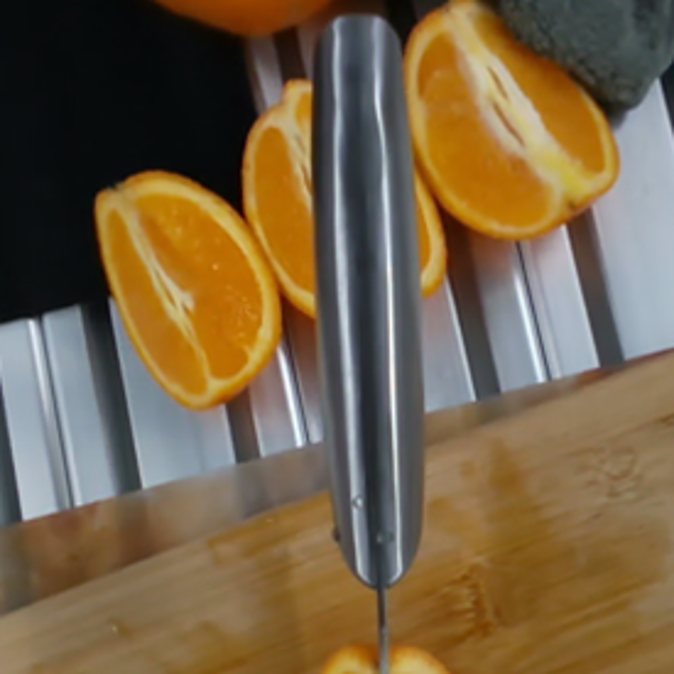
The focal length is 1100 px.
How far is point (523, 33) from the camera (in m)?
0.331
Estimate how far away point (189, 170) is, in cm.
36.9
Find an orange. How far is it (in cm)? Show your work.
Location: (194, 287)
Edges: (142, 175), (238, 390)
Apparent size = √((238 - 142)² + (390 - 175)²) = 235 px
Physical size ≈ 7.3 cm
Distance = focal length · physical size / apparent size = 1100 · 7.3 / 235 = 34.2 cm
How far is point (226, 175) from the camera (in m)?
0.367
